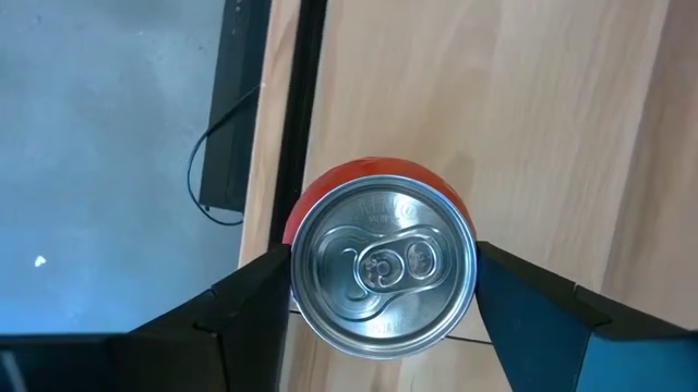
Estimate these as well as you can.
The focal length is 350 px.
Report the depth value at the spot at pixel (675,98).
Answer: The spot at pixel (675,98) lies at roughly 24 cm from the camera.
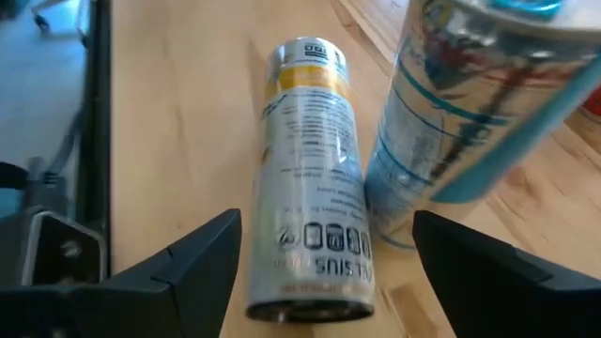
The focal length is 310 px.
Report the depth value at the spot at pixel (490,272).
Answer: The spot at pixel (490,272) lies at roughly 7 cm from the camera.
